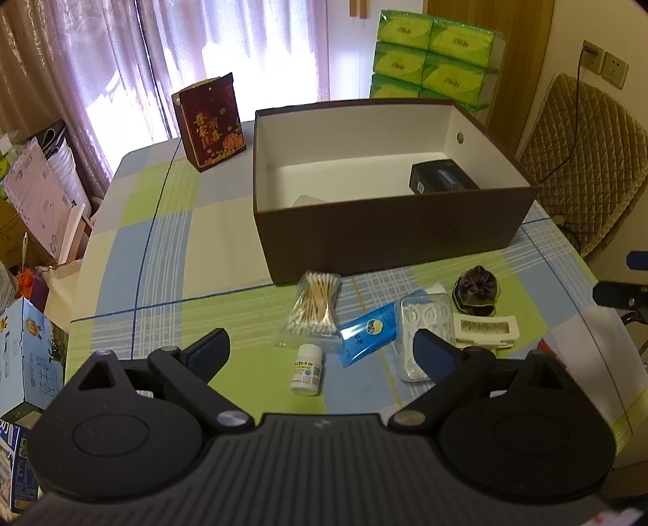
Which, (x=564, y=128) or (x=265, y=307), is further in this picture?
(x=564, y=128)

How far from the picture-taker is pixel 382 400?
273 millimetres

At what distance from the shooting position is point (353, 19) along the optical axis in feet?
2.706

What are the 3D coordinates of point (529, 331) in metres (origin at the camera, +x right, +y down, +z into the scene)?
(0.259, 0.090, 0.305)

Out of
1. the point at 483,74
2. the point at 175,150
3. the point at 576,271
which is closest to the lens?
the point at 576,271

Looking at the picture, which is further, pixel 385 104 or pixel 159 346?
pixel 385 104

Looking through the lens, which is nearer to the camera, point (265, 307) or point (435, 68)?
point (265, 307)

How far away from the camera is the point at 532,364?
74 mm

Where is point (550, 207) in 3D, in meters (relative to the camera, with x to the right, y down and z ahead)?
(0.740, -0.167, 0.761)

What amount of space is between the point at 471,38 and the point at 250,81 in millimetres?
1139

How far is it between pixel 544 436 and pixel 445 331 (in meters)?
0.245

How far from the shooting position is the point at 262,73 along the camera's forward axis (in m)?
1.229

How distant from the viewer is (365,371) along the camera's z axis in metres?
0.295

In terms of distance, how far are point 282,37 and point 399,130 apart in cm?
105.9

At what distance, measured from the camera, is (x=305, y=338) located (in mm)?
311

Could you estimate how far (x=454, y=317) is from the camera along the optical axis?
298 millimetres

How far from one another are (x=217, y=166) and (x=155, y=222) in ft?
0.537

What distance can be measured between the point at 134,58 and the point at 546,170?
1.698 metres

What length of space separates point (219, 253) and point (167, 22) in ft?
4.180

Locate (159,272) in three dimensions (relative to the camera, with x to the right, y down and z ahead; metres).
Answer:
(-0.227, 0.019, 0.380)

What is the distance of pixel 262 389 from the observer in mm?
285

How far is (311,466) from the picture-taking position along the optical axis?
46mm

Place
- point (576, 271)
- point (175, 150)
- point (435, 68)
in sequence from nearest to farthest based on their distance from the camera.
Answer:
1. point (576, 271)
2. point (435, 68)
3. point (175, 150)
